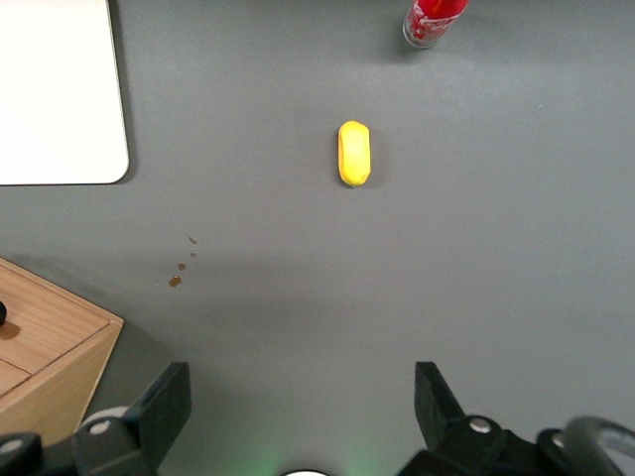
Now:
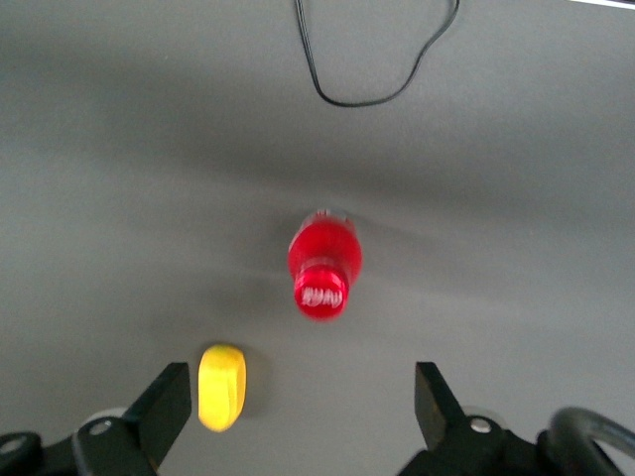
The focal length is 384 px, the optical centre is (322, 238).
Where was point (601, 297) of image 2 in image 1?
out of view
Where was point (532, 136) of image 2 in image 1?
out of view
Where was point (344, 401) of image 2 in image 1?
[444, 161]
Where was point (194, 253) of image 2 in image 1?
[324, 54]
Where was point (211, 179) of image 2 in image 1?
out of view
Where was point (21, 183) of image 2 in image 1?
[194, 18]
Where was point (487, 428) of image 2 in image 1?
on the gripper
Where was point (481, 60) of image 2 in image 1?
out of view
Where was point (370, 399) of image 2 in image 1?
[464, 157]
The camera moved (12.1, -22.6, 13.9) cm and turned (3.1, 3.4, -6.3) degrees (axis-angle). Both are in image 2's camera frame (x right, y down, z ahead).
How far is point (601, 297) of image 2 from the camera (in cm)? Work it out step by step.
Match in image 1: out of view, so can't triangulate
Estimated depth ≈ 36.8 cm
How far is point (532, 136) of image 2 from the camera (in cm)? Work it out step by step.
Match in image 1: out of view, so can't triangulate
Estimated depth ≈ 34.3 cm
